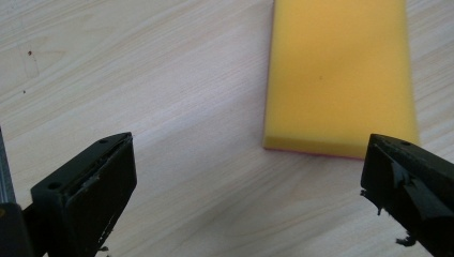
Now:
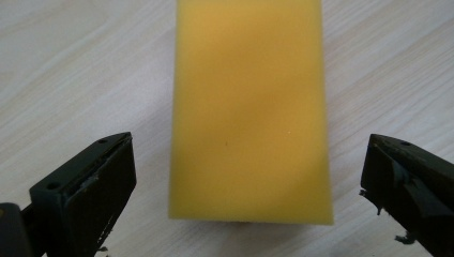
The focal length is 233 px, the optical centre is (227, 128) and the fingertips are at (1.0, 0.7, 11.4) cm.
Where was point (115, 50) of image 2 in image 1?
[205, 16]
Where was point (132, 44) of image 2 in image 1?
[221, 12]
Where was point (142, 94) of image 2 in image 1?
[228, 52]
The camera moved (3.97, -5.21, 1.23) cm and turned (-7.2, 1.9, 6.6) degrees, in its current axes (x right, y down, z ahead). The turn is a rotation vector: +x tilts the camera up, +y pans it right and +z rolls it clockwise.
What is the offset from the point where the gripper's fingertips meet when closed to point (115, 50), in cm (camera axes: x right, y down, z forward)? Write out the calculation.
Match in image 1: (205, 16)
Lens distortion: small
Without the rotation = (205, 16) rotated by (7.2, -1.9, -6.6) degrees = (180, -19)
Disparity in y = -19 - 50 = -69 px
Pixels from centre = -19 - 128 = -147 px
Depth = (focal length · move down - pixels from centre · move ahead) / disparity = (233 · (-5.21) - (-147) · 1.23) / (-69) = (-1213.93 - (-180.81)) / (-69) = -1033.12 / (-69) = 15.0 cm
Right of the camera = (x - centre x) · depth / focal length = (115 - 227) · 15.0 / 233 = -7.2 cm
Down from the camera = (y - centre y) · depth / focal length = (50 - 128) · 15.0 / 233 = -5.0 cm
From the fingertips = (right, down, depth) - fingertips = (-7.2, -5.0, 15.0) - (1.0, 0.7, 11.4) = (-8.2, -5.7, 3.6) cm
Between the fingers? no
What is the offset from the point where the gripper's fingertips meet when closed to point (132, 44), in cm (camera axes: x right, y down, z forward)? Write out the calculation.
Match in image 1: (221, 12)
Lens distortion: small
Without the rotation = (221, 12) rotated by (7.2, -1.9, -6.6) degrees = (196, -25)
Disparity in y = -25 - 44 = -69 px
Pixels from centre = -25 - 128 = -153 px
Depth = (focal length · move down - pixels from centre · move ahead) / disparity = (233 · (-5.21) - (-153) · 1.23) / (-69) = (-1213.93 - (-188.19)) / (-69) = -1025.74 / (-69) = 14.9 cm
Right of the camera = (x - centre x) · depth / focal length = (132 - 227) · 14.9 / 233 = -6.1 cm
Down from the camera = (y - centre y) · depth / focal length = (44 - 128) · 14.9 / 233 = -5.4 cm
From the fingertips = (right, down, depth) - fingertips = (-6.1, -5.4, 14.9) - (1.0, 0.7, 11.4) = (-7.1, -6.1, 3.5) cm
Between the fingers? no
